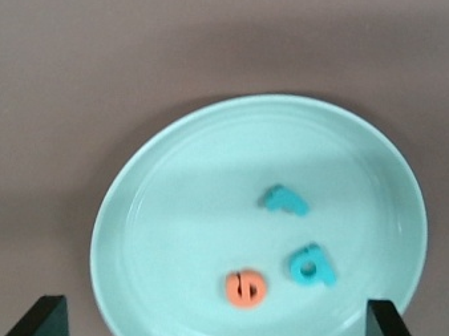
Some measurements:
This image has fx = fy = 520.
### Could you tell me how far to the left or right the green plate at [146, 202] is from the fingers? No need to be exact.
5 centimetres to the left.

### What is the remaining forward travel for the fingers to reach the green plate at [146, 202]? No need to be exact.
13 centimetres.

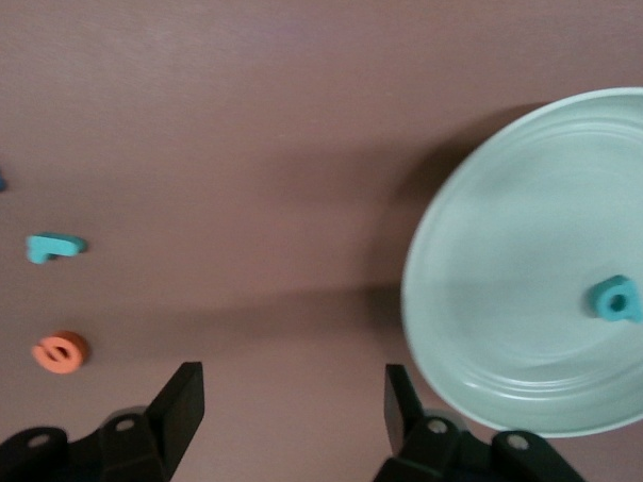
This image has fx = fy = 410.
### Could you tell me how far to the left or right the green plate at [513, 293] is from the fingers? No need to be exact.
12 centimetres to the right.

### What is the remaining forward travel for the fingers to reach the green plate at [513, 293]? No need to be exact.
8 centimetres.

